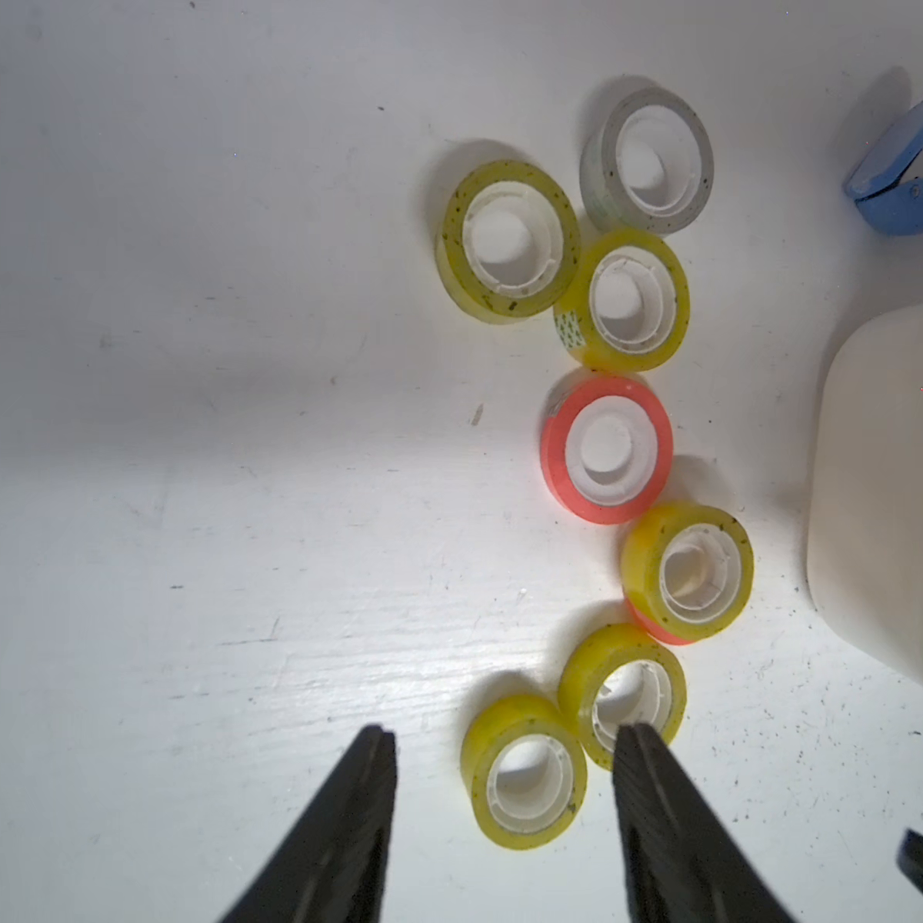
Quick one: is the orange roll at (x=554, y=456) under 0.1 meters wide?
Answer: Yep.
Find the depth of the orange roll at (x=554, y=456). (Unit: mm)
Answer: 193 millimeters.
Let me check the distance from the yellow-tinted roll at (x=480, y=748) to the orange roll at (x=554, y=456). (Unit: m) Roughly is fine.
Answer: 0.10 meters.
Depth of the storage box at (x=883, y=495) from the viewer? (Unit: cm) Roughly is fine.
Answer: 20 centimeters.
